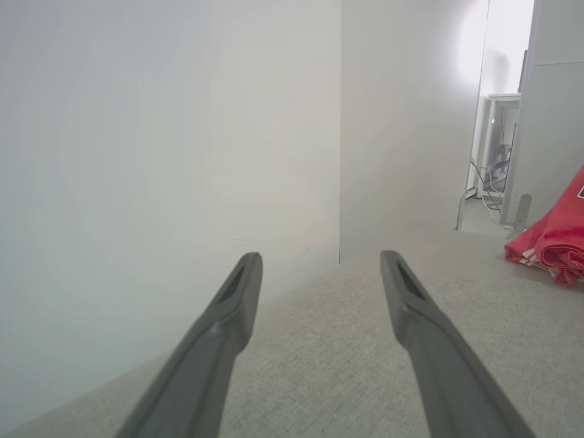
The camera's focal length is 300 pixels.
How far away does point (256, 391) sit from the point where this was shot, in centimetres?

20.8 centimetres.

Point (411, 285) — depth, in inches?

3.2 inches.

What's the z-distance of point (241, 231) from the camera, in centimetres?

47.6 centimetres.

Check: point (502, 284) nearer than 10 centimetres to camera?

No.

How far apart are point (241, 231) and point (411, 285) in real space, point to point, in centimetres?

41.0 centimetres.

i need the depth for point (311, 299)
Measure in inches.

12.7 inches.

